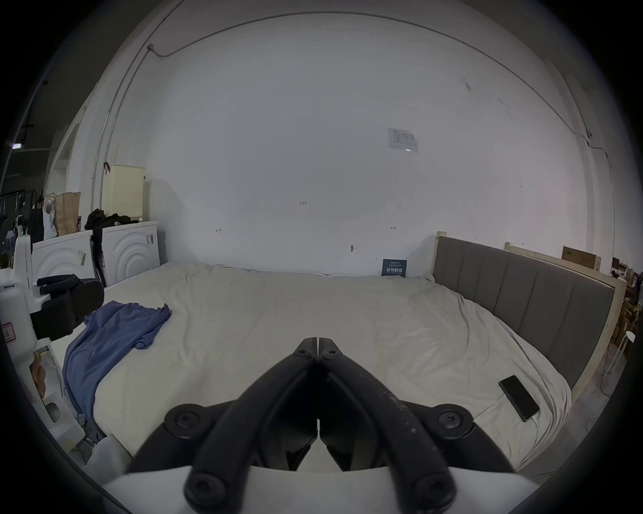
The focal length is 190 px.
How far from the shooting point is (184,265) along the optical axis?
3.723 feet

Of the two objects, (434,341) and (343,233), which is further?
(343,233)

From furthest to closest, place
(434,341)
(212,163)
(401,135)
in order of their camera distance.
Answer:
(212,163), (401,135), (434,341)

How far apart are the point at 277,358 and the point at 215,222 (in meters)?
1.182

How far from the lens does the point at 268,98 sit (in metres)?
1.046

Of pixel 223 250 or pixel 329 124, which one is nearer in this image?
pixel 329 124

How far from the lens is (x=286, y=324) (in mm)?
611

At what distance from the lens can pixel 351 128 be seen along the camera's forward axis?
1.080 meters

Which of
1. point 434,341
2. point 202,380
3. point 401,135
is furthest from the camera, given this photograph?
point 401,135

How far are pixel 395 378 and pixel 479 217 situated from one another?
4.722 ft

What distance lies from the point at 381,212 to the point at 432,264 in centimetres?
50.1

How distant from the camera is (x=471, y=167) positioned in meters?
1.063

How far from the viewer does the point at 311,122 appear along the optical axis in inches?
42.66

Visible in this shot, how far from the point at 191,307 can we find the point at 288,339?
42.9 centimetres

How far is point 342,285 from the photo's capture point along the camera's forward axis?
1015 millimetres

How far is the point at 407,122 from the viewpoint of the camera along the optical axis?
3.410ft

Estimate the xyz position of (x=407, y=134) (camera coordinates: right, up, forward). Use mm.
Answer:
(598, 859, 1060)

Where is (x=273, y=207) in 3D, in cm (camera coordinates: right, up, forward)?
(-32.4, 33.2, 121.6)

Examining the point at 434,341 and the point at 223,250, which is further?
the point at 223,250

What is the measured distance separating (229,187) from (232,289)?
78.5cm

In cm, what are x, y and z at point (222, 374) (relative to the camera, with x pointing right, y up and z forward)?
(-23.3, -27.6, 35.4)

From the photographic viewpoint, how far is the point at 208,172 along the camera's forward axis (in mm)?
1184

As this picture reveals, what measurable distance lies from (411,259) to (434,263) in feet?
0.554
